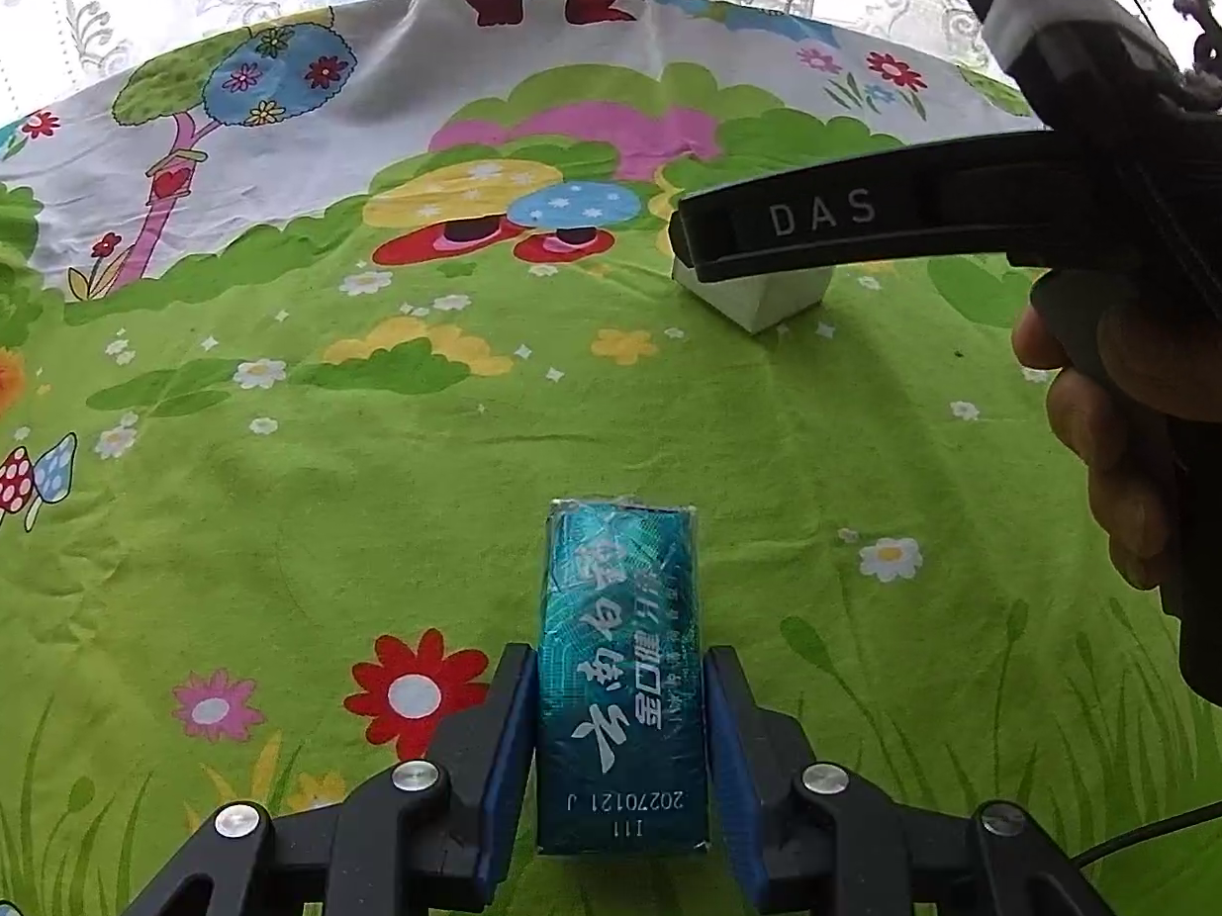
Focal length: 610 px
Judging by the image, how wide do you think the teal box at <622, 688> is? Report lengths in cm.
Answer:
It measures about 2.8 cm.
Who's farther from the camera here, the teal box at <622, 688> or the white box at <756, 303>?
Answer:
The white box sits farther back.
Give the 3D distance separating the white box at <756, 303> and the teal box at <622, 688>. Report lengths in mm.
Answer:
I'd say 133 mm.
